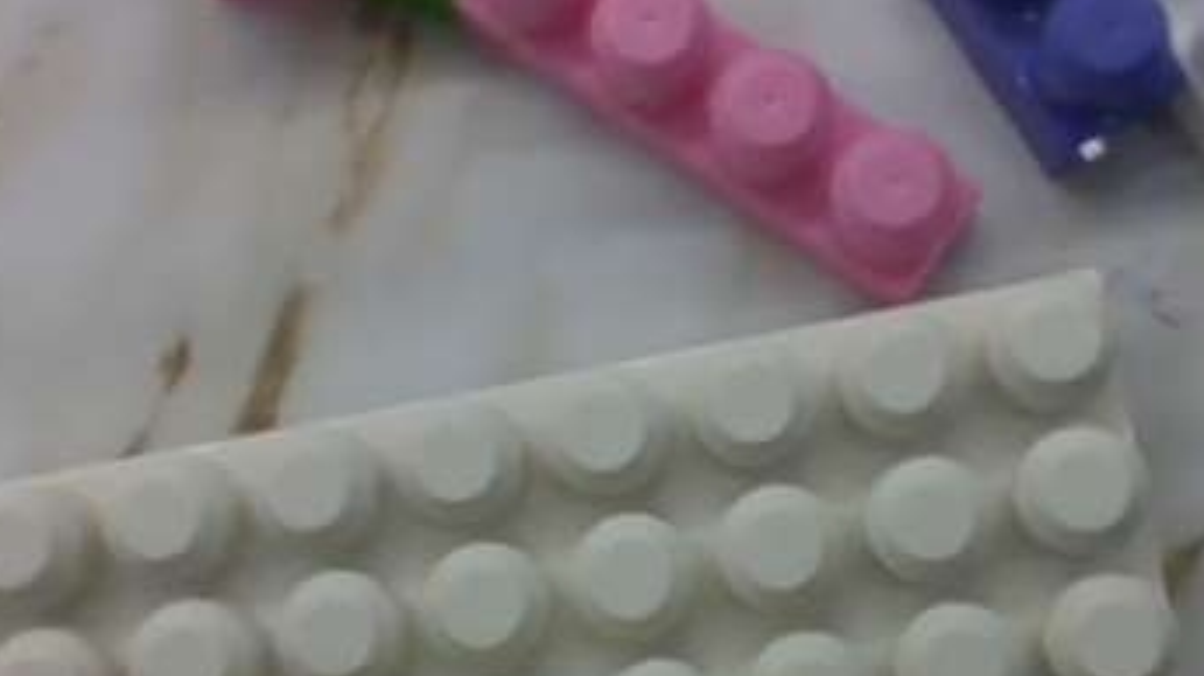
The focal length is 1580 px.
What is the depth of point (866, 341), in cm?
33.0
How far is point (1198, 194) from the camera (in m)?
0.369
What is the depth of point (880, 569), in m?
0.335
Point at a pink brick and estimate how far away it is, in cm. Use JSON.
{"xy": [852, 190], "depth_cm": 33.4}
